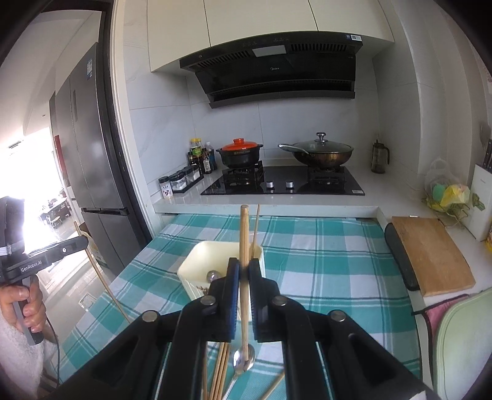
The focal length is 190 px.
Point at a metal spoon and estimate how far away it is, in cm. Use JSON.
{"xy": [241, 366], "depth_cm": 26.3}
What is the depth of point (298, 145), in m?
0.85
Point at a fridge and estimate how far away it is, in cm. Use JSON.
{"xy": [89, 153], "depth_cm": 82.6}
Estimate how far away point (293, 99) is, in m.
0.98
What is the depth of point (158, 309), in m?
0.41
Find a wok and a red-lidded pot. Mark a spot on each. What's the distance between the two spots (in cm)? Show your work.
Wok: at (320, 153), depth ≈ 72.0 cm
Red-lidded pot: at (238, 154), depth ≈ 90.2 cm
Difference across the image ≈ 34.8 cm
Depth difference = 90.2 - 72.0 = 18.2 cm
Straight-line distance = √(difference across the image² + depth difference²) = √(34.8² + 18.2²) = 39.3 cm
